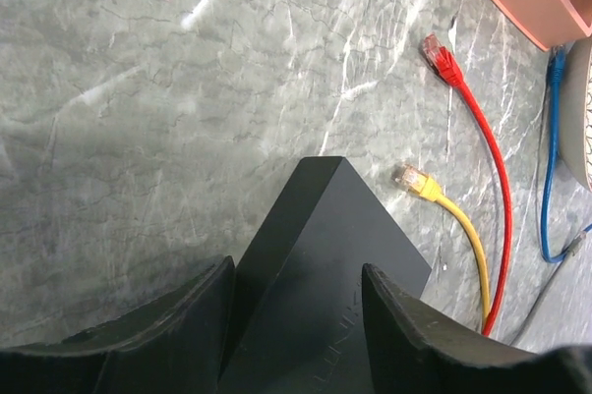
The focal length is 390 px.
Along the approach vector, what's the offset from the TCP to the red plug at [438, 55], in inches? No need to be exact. Around 6 inches forward.
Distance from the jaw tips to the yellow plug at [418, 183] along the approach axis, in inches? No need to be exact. Roughly 4 inches.
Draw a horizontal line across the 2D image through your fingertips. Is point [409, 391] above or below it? Point [409, 391] appears below the fingertips in the 2D image.
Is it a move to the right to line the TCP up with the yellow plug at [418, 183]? yep
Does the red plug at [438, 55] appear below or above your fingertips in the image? The red plug at [438, 55] appears above the fingertips in the image.
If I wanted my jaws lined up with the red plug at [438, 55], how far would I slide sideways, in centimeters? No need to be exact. Approximately 8 centimeters to the right.
